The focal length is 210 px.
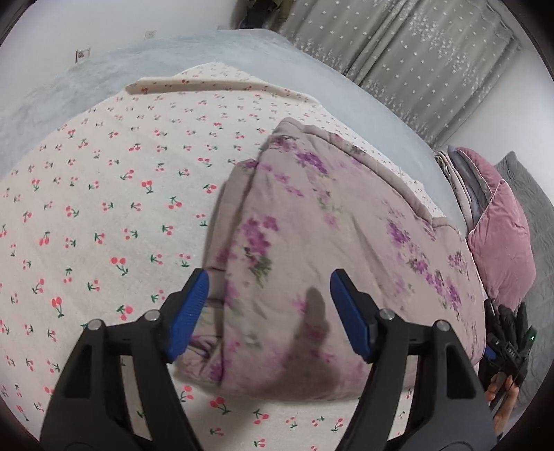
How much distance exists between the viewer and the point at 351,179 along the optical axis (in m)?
0.244

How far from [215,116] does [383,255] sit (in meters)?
0.293

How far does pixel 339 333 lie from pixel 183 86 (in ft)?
1.318

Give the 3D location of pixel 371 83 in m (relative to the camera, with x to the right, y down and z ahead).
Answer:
(1.078, -1.434, 1.700)

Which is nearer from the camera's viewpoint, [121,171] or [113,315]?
[113,315]

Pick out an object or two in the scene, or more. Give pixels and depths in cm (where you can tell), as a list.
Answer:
- cherry-print sheet (104,208): 15.8 cm
- grey blanket (104,80)

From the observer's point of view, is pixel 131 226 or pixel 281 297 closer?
pixel 281 297

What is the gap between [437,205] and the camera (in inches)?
20.77

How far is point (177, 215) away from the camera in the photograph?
189 millimetres

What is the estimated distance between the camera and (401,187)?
0.305 meters

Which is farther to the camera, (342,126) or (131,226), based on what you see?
(342,126)

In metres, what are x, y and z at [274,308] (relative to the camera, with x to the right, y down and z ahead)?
(0.004, 0.054, 0.124)

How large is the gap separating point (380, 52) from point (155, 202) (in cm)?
238.5

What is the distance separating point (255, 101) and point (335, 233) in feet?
1.034

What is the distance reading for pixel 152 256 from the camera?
161 mm

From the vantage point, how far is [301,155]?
222 mm

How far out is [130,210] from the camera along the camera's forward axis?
170 millimetres

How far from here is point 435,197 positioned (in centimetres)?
55.9
